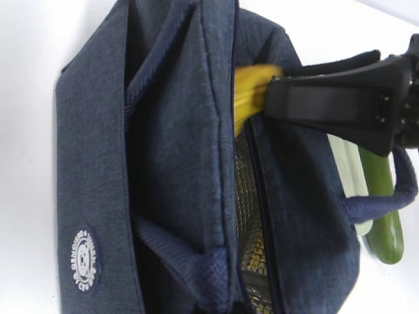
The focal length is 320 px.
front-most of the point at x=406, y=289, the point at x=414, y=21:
The point at x=406, y=289.
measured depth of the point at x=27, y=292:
27.6 cm.
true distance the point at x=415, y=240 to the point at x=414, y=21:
41.8 cm.
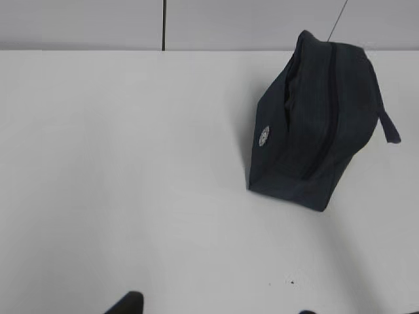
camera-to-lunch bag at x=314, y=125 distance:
35.4 cm.
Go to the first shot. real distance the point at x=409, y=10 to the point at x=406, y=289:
49.0 cm.
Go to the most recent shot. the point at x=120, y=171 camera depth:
46.7 cm.
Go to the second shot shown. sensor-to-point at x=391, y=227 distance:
46.0 cm.
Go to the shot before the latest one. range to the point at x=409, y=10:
60.6 cm.
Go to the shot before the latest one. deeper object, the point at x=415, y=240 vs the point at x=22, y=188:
The point at x=415, y=240.
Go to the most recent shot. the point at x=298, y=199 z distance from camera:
44.5 cm.
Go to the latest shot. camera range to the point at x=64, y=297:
37.5 cm.
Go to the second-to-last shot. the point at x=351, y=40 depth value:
54.4 cm.
